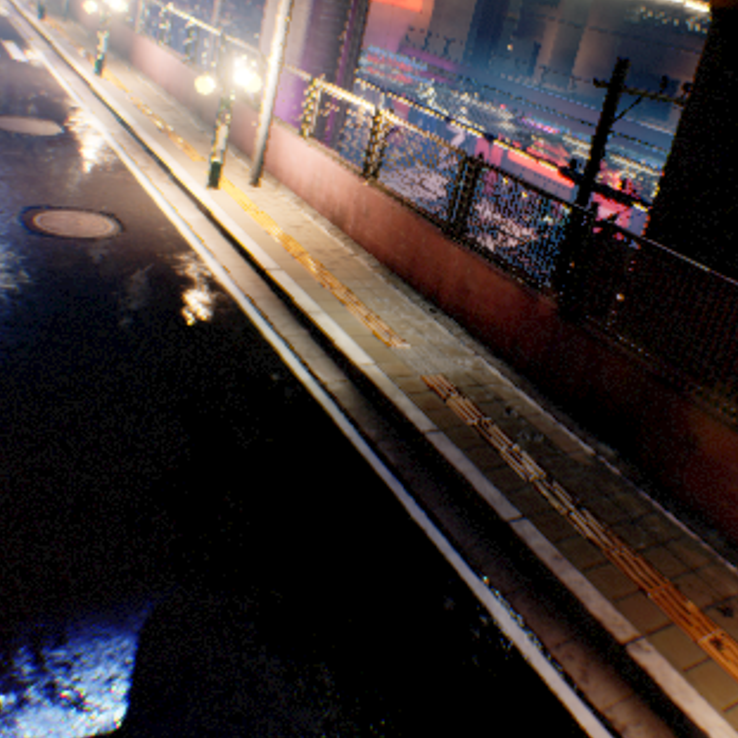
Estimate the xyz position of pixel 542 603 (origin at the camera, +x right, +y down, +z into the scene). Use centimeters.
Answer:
(140, 179, 626)

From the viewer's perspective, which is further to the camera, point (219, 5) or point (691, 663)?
point (219, 5)

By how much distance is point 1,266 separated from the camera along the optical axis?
9.71 m

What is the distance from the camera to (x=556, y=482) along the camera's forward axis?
292 inches

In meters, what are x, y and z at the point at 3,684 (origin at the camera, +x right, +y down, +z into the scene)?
(-2.02, 1.71, 4.97)

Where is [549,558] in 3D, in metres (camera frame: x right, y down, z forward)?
(1.51, 1.49, 6.44)

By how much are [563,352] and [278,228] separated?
5.73 m

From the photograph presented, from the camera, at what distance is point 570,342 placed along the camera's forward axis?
8.54m

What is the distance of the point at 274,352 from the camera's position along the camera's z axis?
9.12 m

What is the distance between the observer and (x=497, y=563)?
21.6 feet

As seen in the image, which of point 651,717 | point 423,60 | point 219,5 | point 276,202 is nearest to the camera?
point 651,717

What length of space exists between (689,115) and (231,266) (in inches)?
260

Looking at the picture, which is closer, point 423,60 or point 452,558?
point 452,558

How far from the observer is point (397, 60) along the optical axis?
1542 inches

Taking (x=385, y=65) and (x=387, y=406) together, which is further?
(x=385, y=65)

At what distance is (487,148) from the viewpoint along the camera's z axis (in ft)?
144

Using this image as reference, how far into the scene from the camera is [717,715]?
5.34m

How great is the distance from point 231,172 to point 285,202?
1851 mm

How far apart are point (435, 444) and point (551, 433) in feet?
4.80

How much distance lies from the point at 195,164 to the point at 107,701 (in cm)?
1173

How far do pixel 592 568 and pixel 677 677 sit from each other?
1063 mm

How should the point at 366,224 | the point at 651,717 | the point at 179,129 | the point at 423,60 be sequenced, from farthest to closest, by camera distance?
the point at 423,60 > the point at 179,129 > the point at 366,224 > the point at 651,717

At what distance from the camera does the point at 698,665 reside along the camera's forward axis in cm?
570
